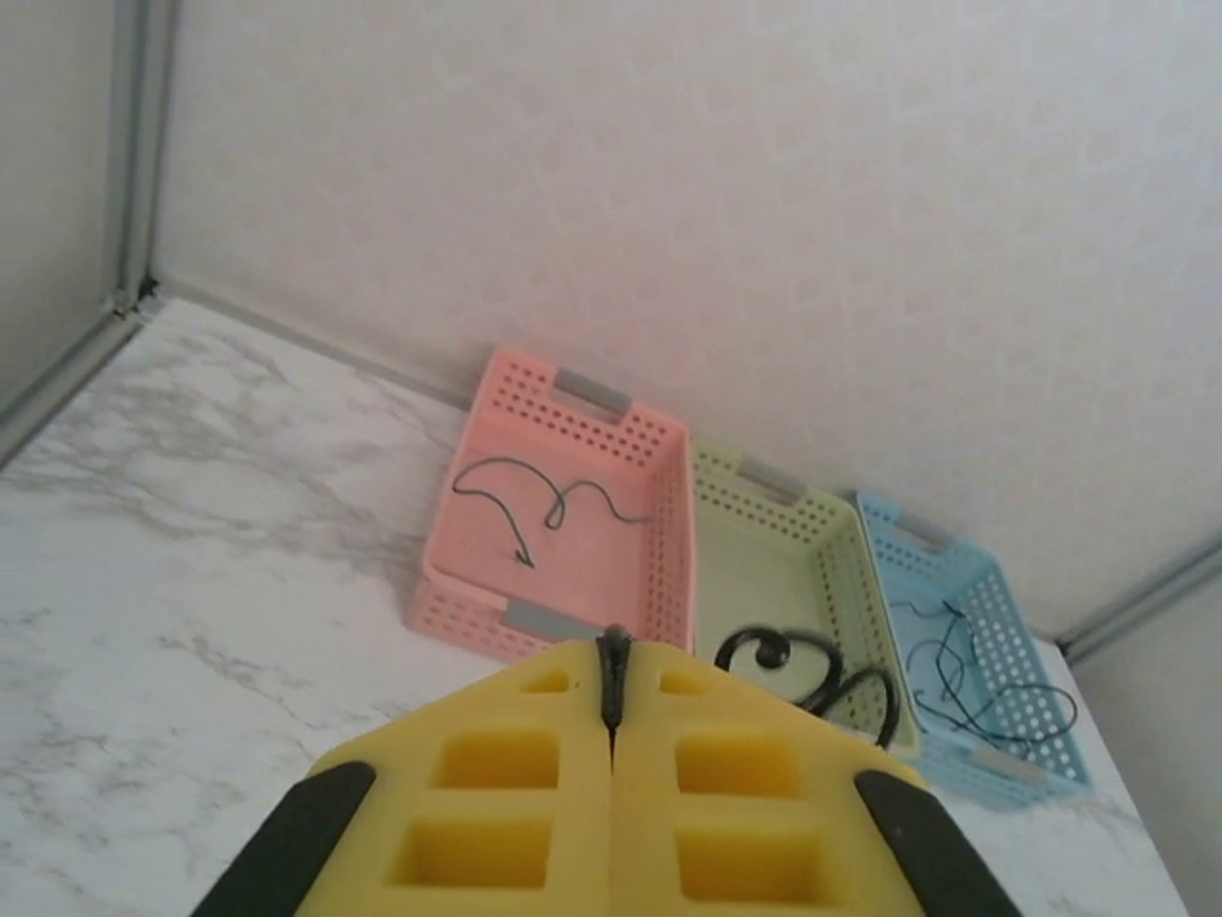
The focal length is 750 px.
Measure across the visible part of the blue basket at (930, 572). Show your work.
Physical size ≈ 30.4 cm
Edge pixels: (925, 523), (1012, 806)
Size in pixels = √((1012 - 925)² + (806 - 523)²) = 296 px
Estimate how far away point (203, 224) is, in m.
0.68
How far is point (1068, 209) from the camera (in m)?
0.62
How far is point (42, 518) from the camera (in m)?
0.49
